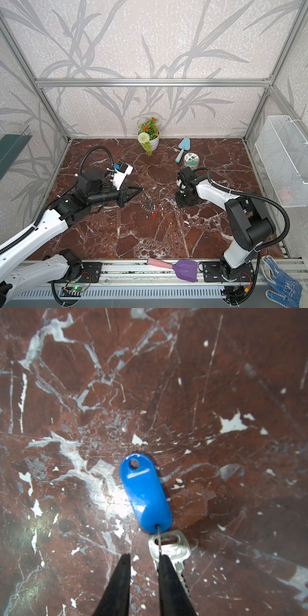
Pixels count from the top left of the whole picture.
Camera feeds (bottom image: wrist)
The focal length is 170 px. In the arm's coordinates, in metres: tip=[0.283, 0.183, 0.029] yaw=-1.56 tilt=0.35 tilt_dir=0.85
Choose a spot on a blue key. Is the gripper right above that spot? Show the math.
Blue key: pixel (144, 492)
Spot straight below the gripper: (148, 538)
Gap right in the image ≈ -0.002 m
Gap up in the image ≈ 0.033 m
Image right, in the arm's axes = (cos(yaw), sin(yaw)) = (cos(-1.56), sin(-1.56)) = (0.011, -1.000)
Image up, in the arm's axes = (-sin(yaw), cos(yaw)) = (1.000, 0.011)
Move = gap right * image right + gap up * image up = -0.002 * (0.011, -1.000) + 0.033 * (1.000, 0.011) = (0.033, 0.002) m
Target = tip + move = (0.283, 0.183) + (0.033, 0.002) = (0.316, 0.185) m
Distance to move = sqrt(0.033^2 + 0.002^2) = 0.033 m
Lined up (within 0.02 m)? 0.033 >= 0.02, so no
